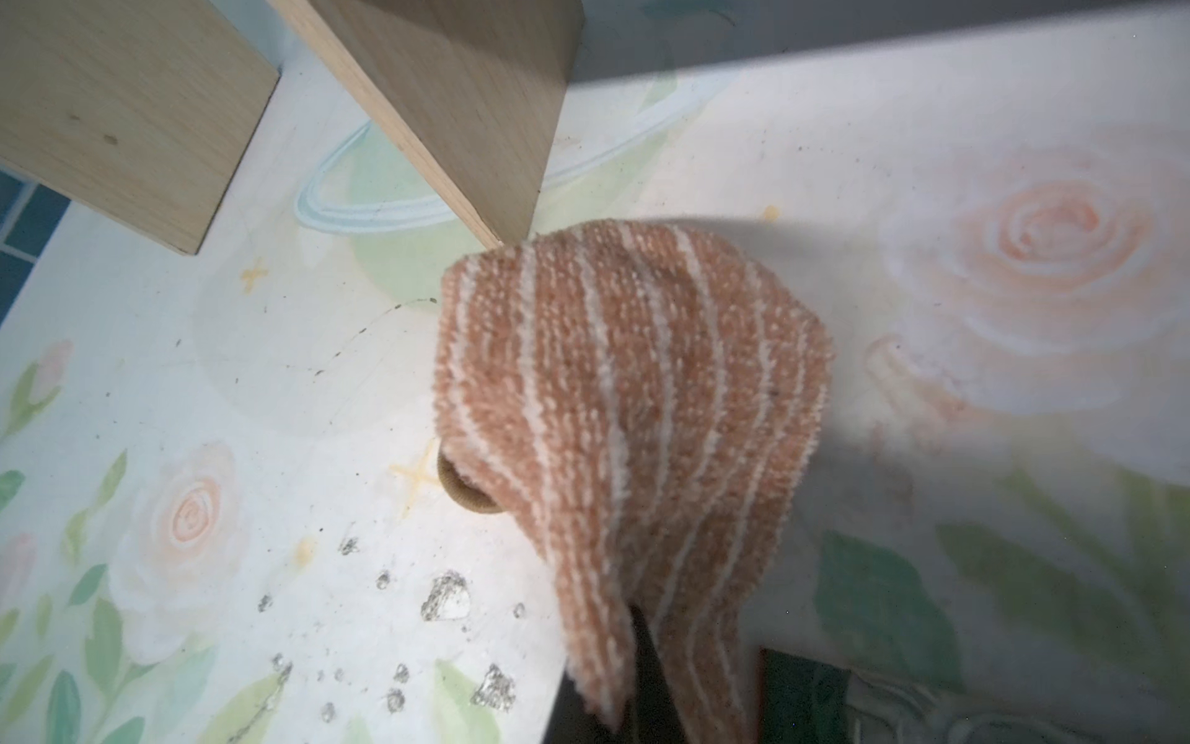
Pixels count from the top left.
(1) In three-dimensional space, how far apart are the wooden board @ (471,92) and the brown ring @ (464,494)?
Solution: 144 mm
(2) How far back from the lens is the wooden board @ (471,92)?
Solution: 157 mm
